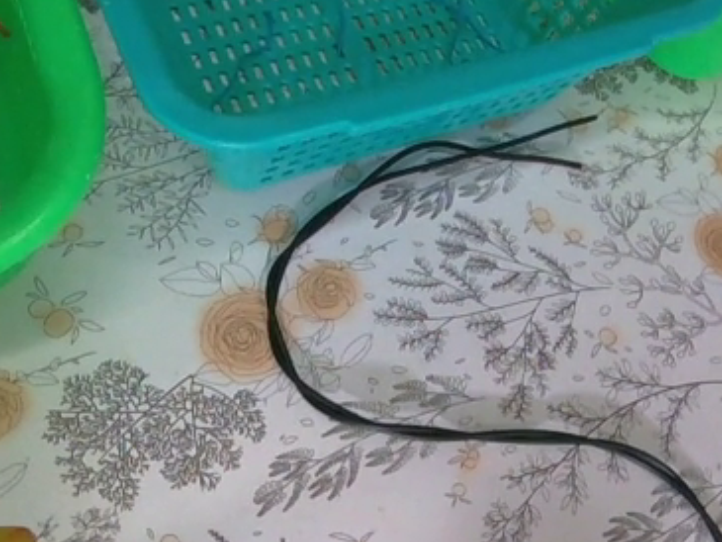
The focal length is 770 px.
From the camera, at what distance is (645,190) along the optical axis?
414mm

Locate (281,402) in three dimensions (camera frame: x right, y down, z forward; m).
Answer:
(-0.033, 0.056, 0.330)

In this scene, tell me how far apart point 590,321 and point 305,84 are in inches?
7.31

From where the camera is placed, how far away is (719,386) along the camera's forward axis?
37.3cm

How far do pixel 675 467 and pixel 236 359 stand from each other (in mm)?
207

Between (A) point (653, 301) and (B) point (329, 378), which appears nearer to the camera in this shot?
(B) point (329, 378)

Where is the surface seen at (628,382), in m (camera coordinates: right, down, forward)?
(0.128, 0.054, 0.364)

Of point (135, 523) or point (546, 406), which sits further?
point (546, 406)

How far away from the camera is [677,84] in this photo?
17.74 inches

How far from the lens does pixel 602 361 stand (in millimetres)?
367

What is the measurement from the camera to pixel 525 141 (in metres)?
0.406

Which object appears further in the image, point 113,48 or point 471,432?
point 113,48

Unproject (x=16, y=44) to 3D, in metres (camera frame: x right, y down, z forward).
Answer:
(-0.136, -0.090, 0.307)

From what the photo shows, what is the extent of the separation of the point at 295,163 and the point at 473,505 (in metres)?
0.167

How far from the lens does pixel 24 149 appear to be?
0.330 meters

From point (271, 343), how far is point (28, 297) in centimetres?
10.4

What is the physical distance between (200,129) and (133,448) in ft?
0.447

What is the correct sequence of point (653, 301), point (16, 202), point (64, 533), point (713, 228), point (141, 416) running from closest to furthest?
point (16, 202)
point (64, 533)
point (141, 416)
point (653, 301)
point (713, 228)

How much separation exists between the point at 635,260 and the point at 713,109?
0.405ft

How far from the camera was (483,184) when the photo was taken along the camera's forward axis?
0.395 metres

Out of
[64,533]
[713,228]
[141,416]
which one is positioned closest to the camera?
[64,533]

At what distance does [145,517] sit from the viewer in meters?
0.301

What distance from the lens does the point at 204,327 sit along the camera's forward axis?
0.336m
